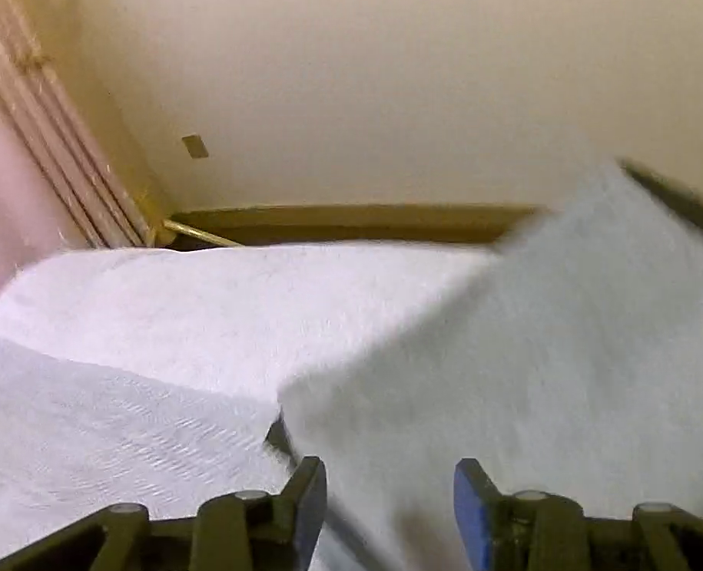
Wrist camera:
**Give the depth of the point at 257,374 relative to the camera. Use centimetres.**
52.0 centimetres.

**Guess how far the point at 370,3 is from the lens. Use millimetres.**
1222 millimetres.

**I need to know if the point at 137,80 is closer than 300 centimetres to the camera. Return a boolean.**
True

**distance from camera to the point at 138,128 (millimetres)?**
1936 millimetres.

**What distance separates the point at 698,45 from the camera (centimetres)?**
93.2 centimetres.

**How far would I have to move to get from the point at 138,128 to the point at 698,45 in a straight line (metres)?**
1.774 metres.

